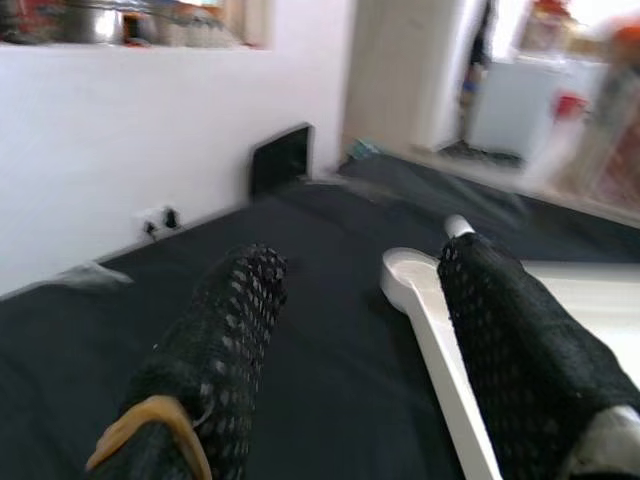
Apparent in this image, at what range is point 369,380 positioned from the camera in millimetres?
339

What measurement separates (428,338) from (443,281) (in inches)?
11.43

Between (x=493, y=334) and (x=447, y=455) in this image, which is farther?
(x=447, y=455)

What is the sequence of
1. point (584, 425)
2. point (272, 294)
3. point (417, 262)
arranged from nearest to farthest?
point (584, 425) < point (272, 294) < point (417, 262)

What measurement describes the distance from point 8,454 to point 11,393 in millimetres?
55

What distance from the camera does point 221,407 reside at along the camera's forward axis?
6.1 cm

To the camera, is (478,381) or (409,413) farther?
(409,413)

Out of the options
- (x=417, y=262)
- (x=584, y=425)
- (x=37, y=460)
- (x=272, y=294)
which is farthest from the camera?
(x=417, y=262)

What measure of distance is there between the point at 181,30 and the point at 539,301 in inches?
45.16

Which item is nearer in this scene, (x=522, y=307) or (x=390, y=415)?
(x=522, y=307)

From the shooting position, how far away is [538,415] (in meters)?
0.060

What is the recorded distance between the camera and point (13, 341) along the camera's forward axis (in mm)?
346

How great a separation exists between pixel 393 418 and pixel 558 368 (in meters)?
0.279

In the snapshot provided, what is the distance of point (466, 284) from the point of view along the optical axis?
0.084 m

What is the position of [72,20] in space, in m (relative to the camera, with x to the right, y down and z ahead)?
(-0.527, -0.452, 0.847)

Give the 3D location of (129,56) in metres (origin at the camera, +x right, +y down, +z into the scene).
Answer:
(-0.460, -0.426, 0.959)

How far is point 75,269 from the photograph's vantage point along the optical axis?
44.2cm

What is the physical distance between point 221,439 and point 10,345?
383mm

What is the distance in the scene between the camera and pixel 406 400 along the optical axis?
0.324 metres

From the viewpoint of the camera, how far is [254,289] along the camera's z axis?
8.2 centimetres

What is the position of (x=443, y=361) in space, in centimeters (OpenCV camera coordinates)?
(10.4, 10.8, 34.0)

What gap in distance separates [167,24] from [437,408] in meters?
1.037

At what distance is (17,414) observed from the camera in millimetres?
288
